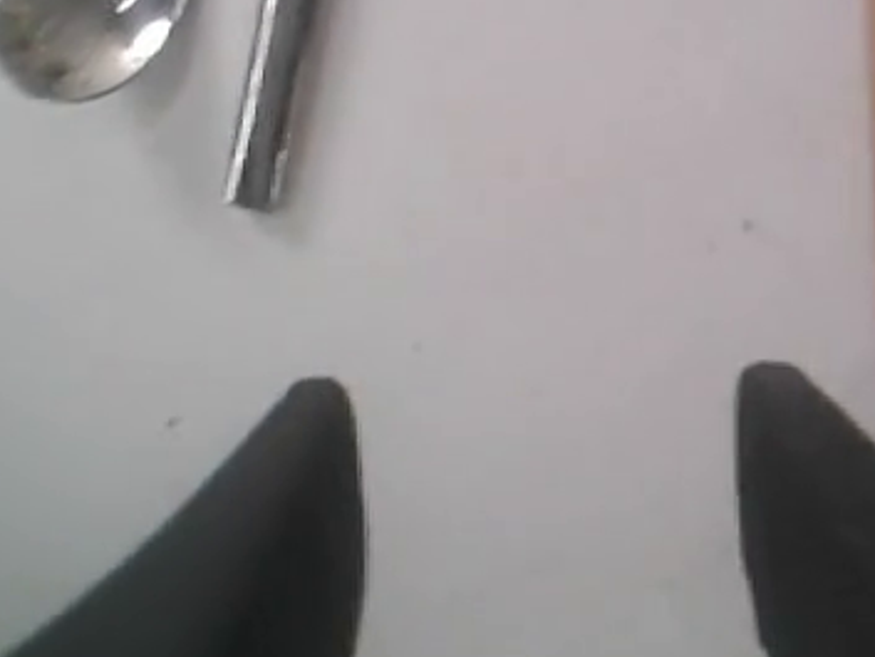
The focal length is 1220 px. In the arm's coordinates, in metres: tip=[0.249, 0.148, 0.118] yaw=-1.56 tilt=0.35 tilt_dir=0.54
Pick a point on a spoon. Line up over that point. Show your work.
Spoon: at (107, 1)
Spot straight below the gripper: (618, 331)
Error right in the image ≈ -0.104 m
Error up in the image ≈ 0.063 m
Image right, in the arm's axes = (cos(yaw), sin(yaw)) = (cos(-1.56), sin(-1.56)) = (0.011, -1.000)
Image up, in the arm's axes = (-sin(yaw), cos(yaw)) = (1.000, 0.011)
Move = error right × image right + error up × image up = -0.104 × (0.011, -1.000) + 0.063 × (1.000, 0.011) = (0.062, 0.105) m
New position = tip + move = (0.249, 0.148) + (0.062, 0.105) = (0.311, 0.253) m
Length of the move = √(0.062² + 0.105²) = 0.122 m
Lined up before moving (within 0.02 m)? 0.122 ≥ 0.02, so no
